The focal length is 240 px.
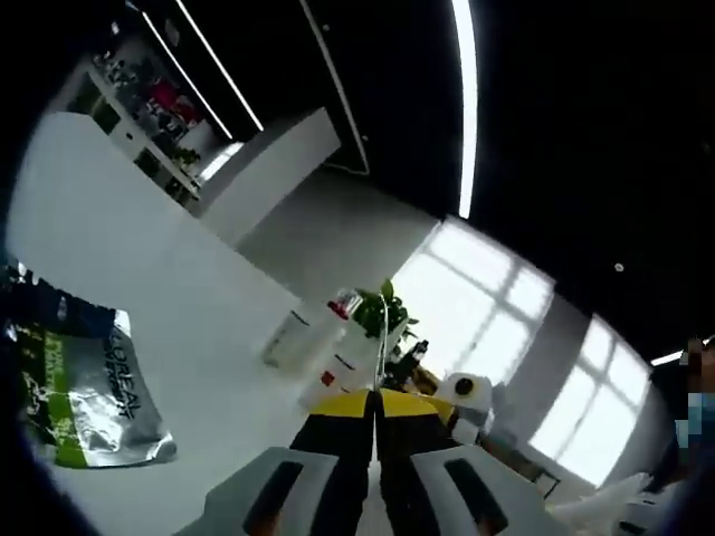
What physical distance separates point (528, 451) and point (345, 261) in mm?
3112

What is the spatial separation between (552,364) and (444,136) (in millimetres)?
2711

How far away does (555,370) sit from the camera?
6.144 feet

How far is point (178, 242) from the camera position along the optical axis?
372 mm

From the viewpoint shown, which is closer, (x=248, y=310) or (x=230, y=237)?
(x=248, y=310)

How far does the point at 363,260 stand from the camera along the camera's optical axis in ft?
9.232

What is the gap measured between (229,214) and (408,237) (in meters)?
2.137

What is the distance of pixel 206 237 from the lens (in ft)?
2.100

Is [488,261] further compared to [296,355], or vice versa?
[488,261]

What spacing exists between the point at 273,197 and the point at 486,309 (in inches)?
109.99

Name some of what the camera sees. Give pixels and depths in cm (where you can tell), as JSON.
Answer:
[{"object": "small plant", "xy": [370, 309], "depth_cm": 104.2}, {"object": "silver pouch", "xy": [95, 385]}, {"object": "white tabletop", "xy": [168, 290], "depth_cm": 21.7}]

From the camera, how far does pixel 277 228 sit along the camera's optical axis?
10.850ft

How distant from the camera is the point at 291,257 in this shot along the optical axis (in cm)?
303.2

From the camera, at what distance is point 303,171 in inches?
105.84

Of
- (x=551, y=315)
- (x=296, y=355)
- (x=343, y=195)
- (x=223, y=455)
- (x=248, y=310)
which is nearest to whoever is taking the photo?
(x=223, y=455)

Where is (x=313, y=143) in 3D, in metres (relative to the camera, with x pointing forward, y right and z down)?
(2.535, -0.688, -1.719)

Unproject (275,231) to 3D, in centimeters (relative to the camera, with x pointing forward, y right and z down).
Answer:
(329.4, -139.2, -74.4)

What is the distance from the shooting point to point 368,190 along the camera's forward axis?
327.9cm
